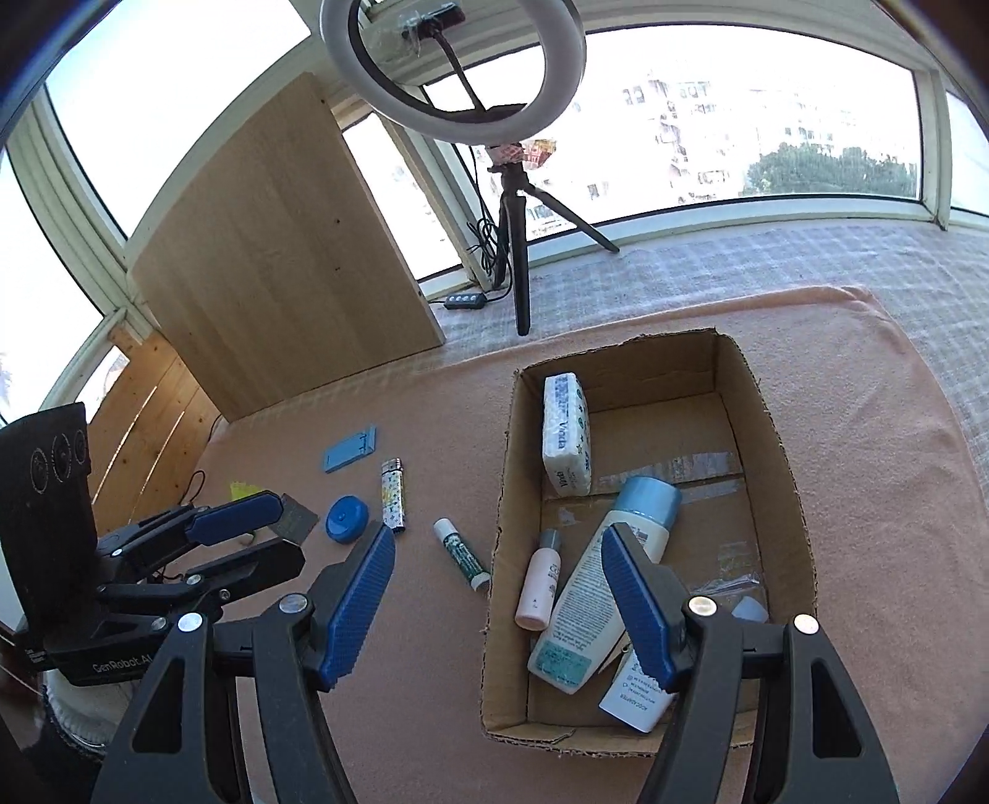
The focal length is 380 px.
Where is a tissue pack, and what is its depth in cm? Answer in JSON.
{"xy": [566, 443], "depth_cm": 24.2}
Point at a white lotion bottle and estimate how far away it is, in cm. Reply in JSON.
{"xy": [583, 608], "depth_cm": 19.9}
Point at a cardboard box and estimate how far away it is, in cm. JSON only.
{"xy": [772, 433], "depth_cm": 18.1}
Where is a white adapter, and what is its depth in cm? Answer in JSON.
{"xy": [636, 692], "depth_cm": 15.9}
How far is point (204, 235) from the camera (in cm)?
39.5
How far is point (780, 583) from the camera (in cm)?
16.1
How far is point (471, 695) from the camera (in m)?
0.220
